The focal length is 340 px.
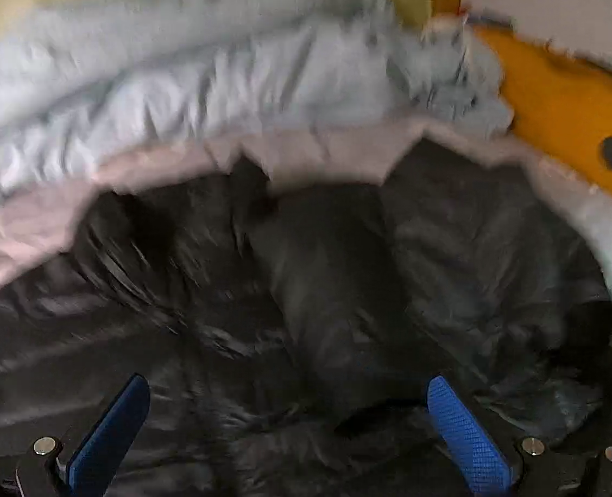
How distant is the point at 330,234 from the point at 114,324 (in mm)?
167

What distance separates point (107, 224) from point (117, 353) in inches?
4.33

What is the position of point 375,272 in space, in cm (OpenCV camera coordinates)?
(4.7, 1.6, 22.0)

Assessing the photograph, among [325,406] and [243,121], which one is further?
[243,121]

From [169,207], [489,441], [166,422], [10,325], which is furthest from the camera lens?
[169,207]

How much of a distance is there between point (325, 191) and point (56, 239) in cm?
28.6

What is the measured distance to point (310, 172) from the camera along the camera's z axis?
38.8cm

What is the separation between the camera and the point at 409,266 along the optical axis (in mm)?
224

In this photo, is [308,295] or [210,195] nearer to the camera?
[308,295]

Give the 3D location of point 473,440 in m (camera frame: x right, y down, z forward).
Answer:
(0.046, 0.050, 0.071)

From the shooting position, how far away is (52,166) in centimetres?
35.8

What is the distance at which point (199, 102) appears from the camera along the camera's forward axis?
0.414 meters

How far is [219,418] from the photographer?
14.9 centimetres

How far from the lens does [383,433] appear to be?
0.143 metres

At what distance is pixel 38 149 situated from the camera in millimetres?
336

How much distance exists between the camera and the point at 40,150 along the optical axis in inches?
13.31

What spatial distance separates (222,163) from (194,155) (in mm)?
48

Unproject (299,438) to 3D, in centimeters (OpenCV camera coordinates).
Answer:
(-0.2, 9.1, 14.2)

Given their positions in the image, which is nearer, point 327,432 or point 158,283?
point 327,432

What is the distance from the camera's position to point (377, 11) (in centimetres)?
70.7

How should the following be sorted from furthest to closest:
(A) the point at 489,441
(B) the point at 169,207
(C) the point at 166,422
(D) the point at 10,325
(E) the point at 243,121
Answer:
(E) the point at 243,121 > (B) the point at 169,207 > (D) the point at 10,325 > (C) the point at 166,422 > (A) the point at 489,441

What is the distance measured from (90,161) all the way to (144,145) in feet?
0.269

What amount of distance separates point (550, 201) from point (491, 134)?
26.1 centimetres
